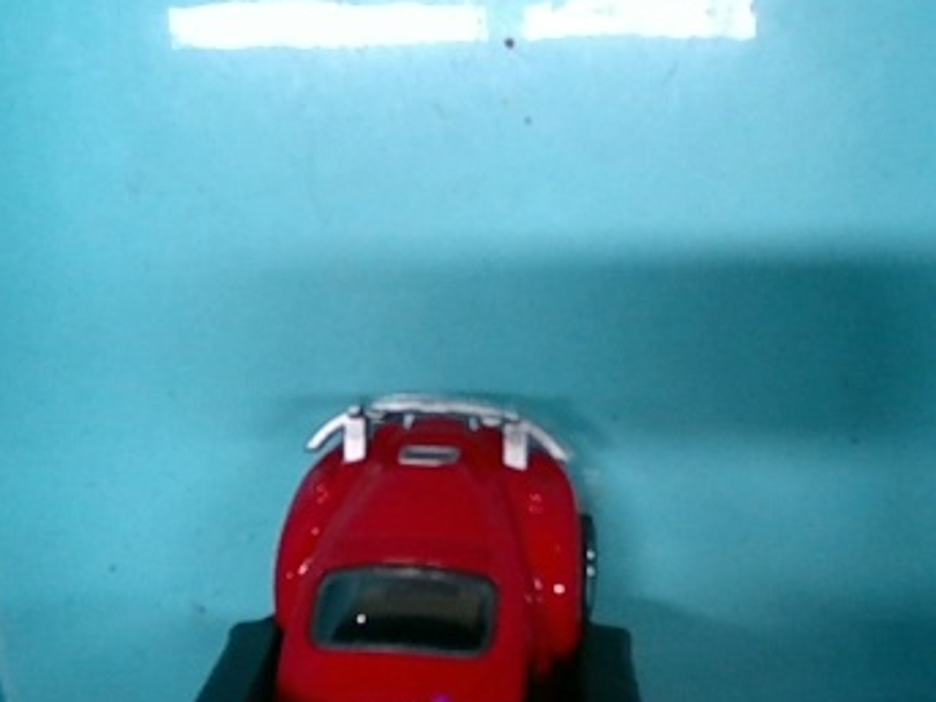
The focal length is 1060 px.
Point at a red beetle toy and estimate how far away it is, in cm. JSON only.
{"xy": [418, 659], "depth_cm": 12.9}
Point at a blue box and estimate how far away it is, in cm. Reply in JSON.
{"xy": [555, 137], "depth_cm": 16.5}
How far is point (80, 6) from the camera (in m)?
0.171
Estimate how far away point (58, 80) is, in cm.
17.3
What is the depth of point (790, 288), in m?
0.164
